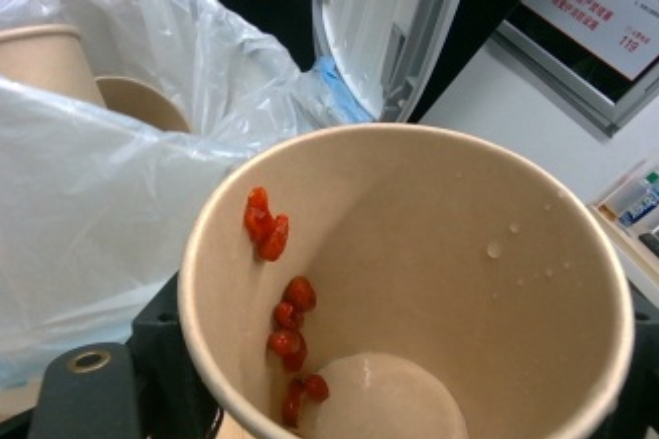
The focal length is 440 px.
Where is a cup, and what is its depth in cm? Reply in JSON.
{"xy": [468, 329], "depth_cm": 11.9}
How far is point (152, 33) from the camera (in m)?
0.272
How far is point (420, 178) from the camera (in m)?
0.103
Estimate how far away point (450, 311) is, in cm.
12.4
